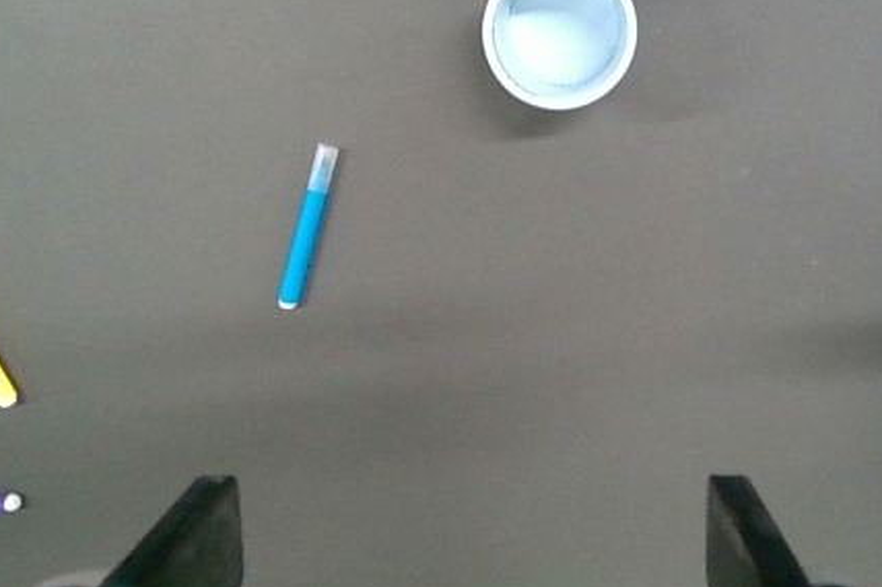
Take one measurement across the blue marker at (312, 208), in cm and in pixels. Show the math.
True size: about 13.1 cm
Opposite edges: (287, 308), (328, 147)
Size in pixels = sqrt((328 - 287)^2 + (308 - 147)^2) = 166 px
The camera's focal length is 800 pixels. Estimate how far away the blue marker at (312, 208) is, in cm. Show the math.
Depth = focal length * true size / size in pixels = 800 * 13.1 / 166 = 63.1 cm
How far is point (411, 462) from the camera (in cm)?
65.2
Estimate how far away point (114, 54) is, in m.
0.591
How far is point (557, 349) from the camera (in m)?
0.620
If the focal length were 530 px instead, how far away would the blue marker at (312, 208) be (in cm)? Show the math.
Depth = focal length * true size / size in pixels = 530 * 13.1 / 166 = 41.8 cm
